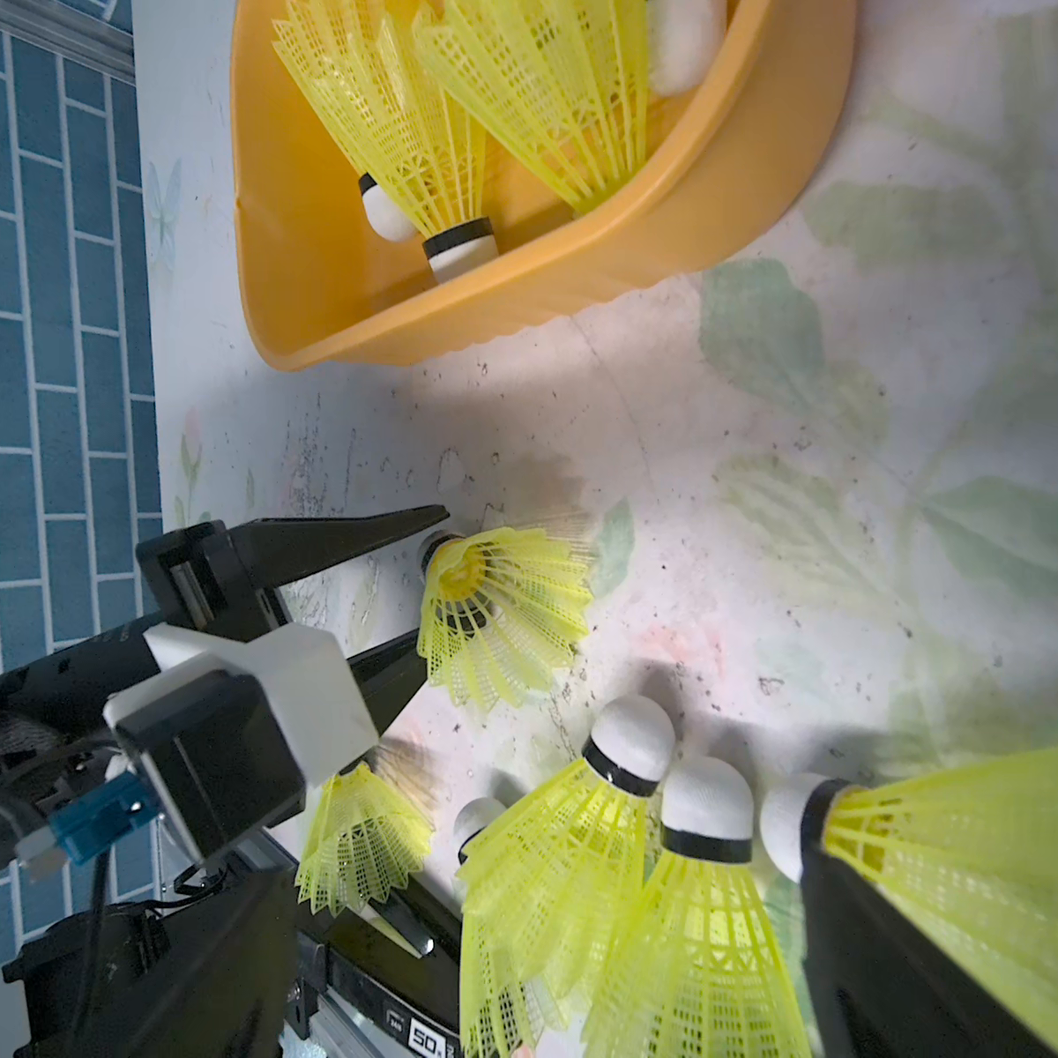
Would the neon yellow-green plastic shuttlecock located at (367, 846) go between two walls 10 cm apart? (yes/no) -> Yes
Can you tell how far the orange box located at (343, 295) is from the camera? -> Around 29.1 cm
